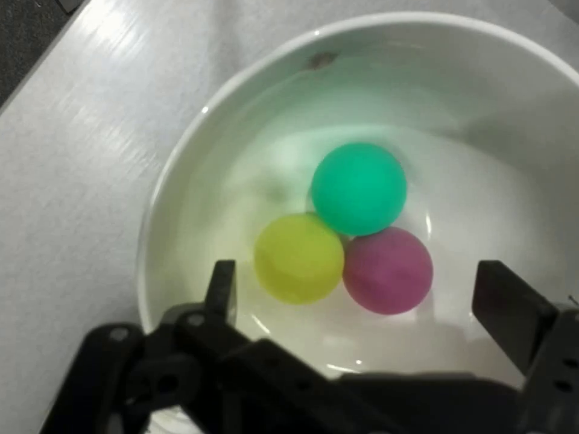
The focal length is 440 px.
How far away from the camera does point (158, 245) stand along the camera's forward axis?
0.507ft

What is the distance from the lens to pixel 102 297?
0.230 m

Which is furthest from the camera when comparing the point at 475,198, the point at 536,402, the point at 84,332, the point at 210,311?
the point at 84,332

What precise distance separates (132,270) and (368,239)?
124 mm

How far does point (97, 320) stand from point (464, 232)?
19.1 cm

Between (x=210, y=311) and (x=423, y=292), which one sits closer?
(x=210, y=311)

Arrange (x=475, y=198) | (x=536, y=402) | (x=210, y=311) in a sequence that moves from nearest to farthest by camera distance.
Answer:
1. (x=536, y=402)
2. (x=210, y=311)
3. (x=475, y=198)

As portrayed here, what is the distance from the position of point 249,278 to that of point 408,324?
78 millimetres

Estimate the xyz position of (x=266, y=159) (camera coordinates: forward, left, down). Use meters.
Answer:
(0.192, 0.010, -0.025)

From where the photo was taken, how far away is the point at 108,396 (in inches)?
3.38

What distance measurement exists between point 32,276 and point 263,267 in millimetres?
129

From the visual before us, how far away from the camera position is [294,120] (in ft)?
0.597

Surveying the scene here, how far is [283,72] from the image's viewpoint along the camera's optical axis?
0.143m

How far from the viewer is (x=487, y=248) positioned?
0.668 ft

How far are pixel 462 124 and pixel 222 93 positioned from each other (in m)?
0.102

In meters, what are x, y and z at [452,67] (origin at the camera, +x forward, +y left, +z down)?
(0.153, -0.055, -0.051)

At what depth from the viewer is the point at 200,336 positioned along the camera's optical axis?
0.352ft

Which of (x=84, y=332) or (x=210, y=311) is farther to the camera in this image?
(x=84, y=332)

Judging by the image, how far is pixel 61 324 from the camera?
23.2 cm

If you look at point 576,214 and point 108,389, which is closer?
point 108,389

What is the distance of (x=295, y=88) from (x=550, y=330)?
0.108 meters

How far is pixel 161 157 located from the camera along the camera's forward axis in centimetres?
21.3

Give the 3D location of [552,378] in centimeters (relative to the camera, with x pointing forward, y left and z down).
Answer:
(8.9, -5.1, 3.2)
